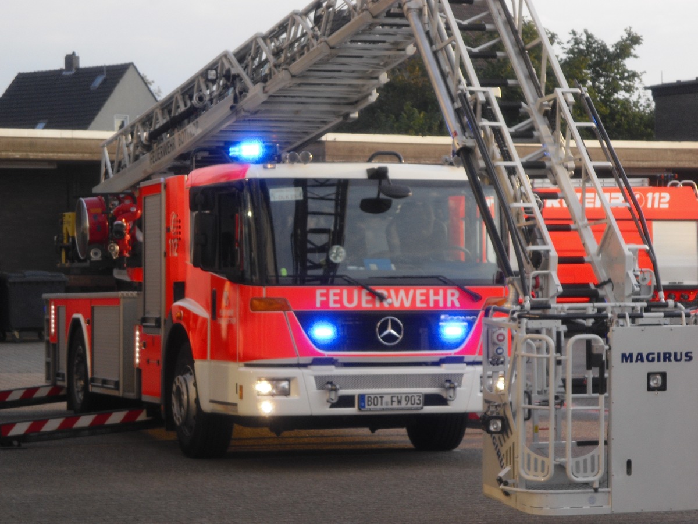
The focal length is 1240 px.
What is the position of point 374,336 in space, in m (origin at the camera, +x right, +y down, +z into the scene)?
(0.20, 0.60, 9.91)

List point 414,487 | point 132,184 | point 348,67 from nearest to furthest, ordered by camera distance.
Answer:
point 414,487, point 348,67, point 132,184

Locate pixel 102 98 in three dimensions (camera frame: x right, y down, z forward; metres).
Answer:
(-12.13, -8.02, 60.84)

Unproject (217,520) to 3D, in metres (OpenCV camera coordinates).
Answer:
(-0.83, 1.62, 7.78)

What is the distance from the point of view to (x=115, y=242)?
1311cm

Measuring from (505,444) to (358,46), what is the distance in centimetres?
665

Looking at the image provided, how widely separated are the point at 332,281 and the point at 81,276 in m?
5.26

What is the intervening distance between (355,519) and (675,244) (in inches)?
606

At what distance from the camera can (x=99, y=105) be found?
6053 centimetres

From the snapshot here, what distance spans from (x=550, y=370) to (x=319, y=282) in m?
3.44

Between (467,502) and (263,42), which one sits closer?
(467,502)

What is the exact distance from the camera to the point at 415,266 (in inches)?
398

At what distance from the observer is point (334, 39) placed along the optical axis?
1259 centimetres

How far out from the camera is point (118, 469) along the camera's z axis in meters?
10.2

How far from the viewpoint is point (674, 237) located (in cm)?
2191

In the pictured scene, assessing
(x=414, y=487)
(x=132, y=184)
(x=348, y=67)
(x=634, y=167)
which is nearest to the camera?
(x=414, y=487)

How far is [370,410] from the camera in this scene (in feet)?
32.1

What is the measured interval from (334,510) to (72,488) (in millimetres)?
2242

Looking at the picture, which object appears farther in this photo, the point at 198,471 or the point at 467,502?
the point at 198,471

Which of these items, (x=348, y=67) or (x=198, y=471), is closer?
(x=198, y=471)

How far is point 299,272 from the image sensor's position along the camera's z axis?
9.80 m

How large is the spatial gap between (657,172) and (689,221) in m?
13.6

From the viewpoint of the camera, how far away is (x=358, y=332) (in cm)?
988
